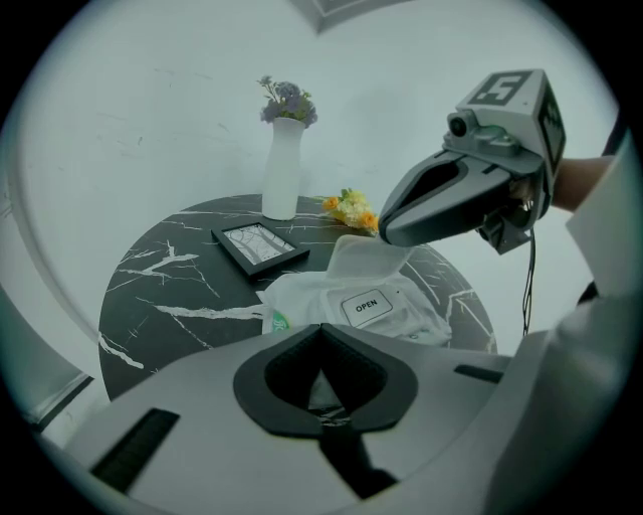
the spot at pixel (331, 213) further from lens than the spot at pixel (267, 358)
Yes.
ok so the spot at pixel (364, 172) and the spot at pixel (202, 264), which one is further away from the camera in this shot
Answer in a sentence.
The spot at pixel (364, 172) is further away.
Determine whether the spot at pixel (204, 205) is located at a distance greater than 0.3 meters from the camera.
Yes.
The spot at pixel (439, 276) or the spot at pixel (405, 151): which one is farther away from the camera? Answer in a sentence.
The spot at pixel (405, 151) is more distant.
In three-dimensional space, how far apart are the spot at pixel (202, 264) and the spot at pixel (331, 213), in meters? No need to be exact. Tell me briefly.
Looks like 0.37 meters.
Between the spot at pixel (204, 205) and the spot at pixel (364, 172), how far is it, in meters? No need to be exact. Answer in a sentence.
That's roughly 0.61 meters.
